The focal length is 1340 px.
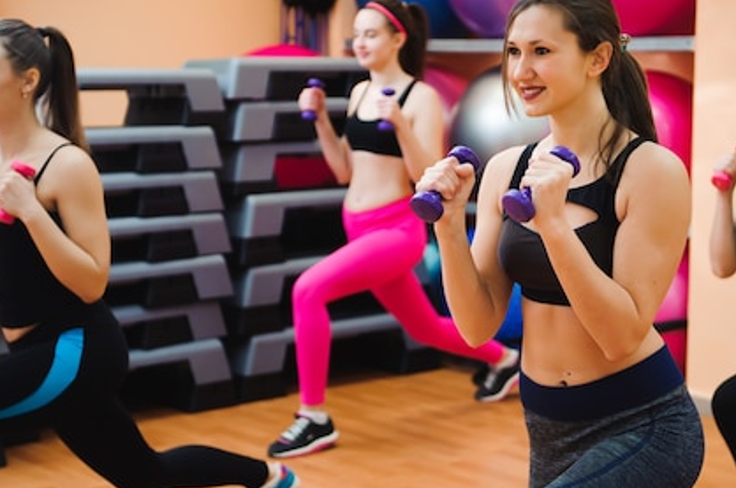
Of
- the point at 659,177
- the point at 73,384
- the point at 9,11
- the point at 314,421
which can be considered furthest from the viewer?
the point at 9,11

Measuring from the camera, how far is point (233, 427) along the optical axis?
482 cm

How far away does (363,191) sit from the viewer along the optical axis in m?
4.68

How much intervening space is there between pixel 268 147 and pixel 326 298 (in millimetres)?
812

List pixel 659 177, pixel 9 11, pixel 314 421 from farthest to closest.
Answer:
1. pixel 9 11
2. pixel 314 421
3. pixel 659 177

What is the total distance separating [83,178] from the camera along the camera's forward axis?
9.85 ft

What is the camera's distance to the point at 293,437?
4503 millimetres

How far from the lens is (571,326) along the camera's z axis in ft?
7.27

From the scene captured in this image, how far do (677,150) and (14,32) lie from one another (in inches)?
105

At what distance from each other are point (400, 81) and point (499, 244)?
94.5 inches

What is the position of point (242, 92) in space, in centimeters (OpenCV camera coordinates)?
(-47, -57, 506)

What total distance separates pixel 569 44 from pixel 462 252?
0.38 metres

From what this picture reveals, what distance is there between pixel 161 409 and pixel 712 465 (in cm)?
204

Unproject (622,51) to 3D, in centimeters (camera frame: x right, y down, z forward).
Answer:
(43, -33, 228)

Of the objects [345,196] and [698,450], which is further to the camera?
[345,196]

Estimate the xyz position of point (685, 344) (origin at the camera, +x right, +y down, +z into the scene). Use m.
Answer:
(1.20, 0.38, 5.07)

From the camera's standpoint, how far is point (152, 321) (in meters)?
4.84

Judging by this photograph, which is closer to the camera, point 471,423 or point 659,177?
point 659,177

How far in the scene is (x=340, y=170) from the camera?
4.80m

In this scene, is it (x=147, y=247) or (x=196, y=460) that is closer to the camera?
(x=196, y=460)

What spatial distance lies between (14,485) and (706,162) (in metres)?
2.57

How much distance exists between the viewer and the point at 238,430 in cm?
477

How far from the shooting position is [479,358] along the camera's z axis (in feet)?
17.2
